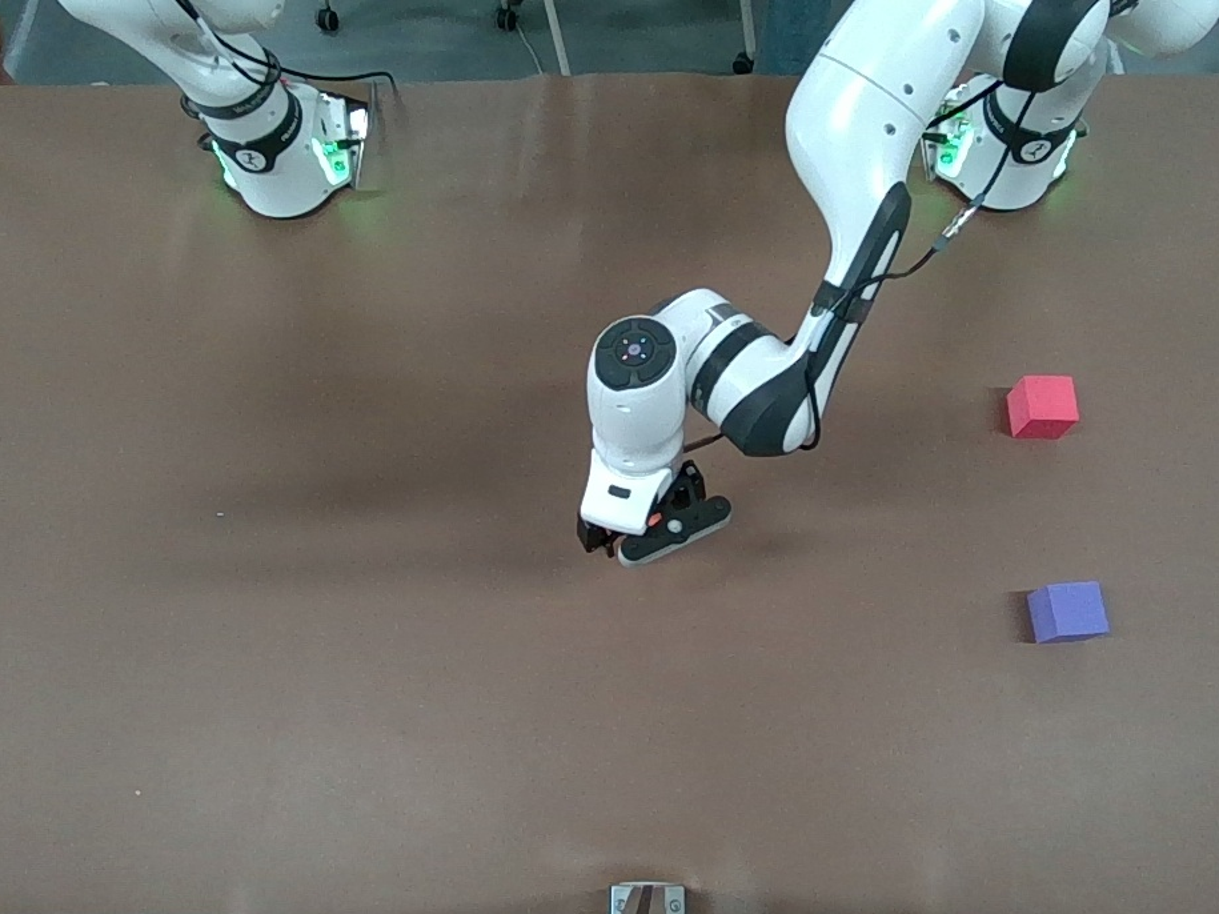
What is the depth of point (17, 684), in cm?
106.0
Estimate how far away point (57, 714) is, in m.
1.046
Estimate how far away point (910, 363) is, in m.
1.196
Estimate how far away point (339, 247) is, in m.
1.275
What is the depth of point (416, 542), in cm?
112.0
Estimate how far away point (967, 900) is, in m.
0.960
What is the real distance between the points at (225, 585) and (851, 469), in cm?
80.9
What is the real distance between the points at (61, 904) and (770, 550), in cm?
89.9
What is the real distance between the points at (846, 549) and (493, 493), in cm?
45.6
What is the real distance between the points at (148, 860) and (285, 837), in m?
0.154
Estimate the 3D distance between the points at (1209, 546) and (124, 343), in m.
1.458
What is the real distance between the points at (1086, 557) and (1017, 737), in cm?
24.6
